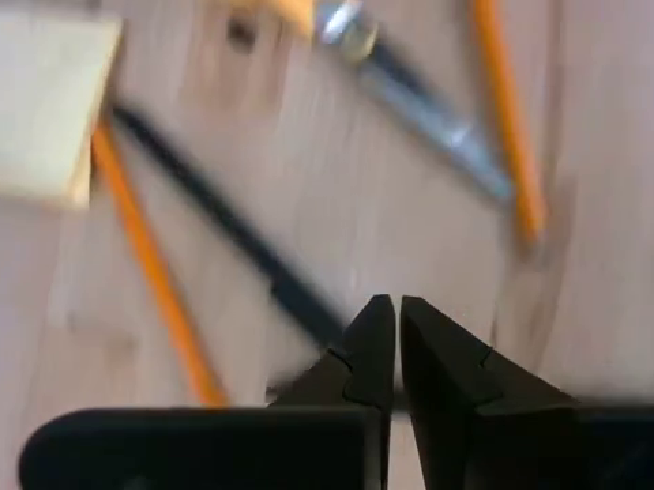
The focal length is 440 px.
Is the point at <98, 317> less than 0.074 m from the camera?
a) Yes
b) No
b
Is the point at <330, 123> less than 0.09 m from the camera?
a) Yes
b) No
b
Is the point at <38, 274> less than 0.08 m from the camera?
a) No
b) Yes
a
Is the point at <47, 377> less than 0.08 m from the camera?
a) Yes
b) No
b
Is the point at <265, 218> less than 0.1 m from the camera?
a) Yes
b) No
b
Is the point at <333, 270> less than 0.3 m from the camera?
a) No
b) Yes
b
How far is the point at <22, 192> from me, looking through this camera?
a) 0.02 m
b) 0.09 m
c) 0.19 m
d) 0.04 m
c
